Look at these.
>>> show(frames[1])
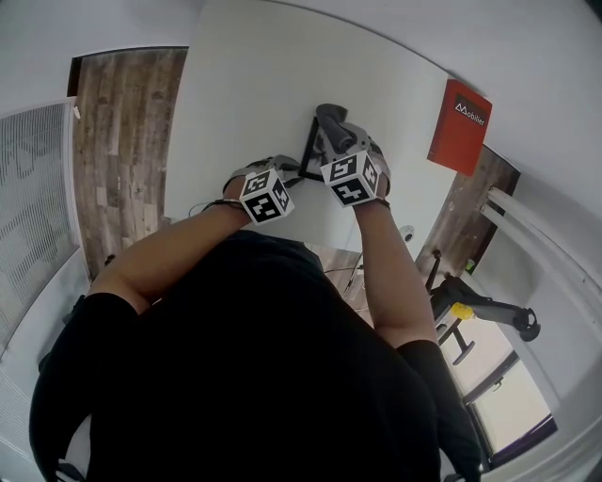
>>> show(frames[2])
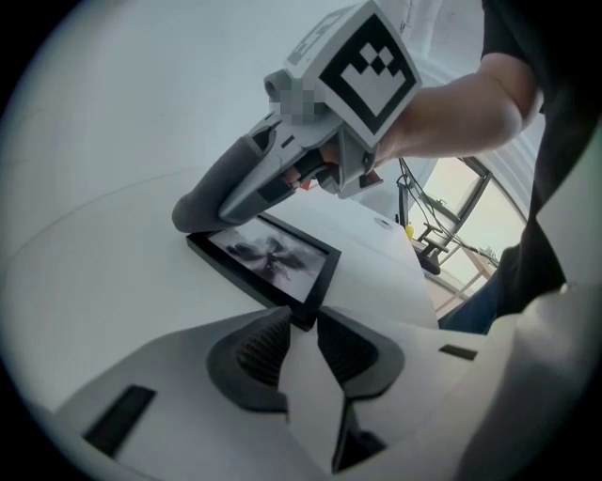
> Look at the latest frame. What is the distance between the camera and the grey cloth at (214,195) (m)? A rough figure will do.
0.13
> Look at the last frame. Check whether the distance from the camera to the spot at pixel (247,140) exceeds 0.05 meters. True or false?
True
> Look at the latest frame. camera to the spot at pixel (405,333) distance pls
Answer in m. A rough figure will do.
0.13
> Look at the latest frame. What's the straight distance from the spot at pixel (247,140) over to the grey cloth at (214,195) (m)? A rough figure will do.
0.06
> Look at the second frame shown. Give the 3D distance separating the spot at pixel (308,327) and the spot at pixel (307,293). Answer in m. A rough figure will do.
0.03
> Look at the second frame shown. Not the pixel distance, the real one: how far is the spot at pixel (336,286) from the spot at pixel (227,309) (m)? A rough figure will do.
0.12
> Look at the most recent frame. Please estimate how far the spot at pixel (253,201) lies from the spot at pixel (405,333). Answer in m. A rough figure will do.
0.22
